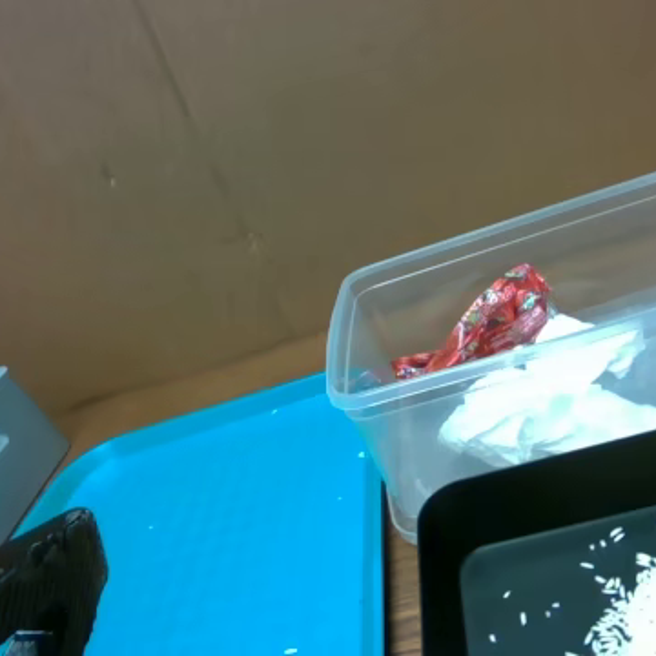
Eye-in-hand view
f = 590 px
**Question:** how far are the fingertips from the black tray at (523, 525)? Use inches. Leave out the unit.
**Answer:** 9.4

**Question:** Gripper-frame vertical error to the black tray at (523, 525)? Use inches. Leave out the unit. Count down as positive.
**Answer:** 6.0

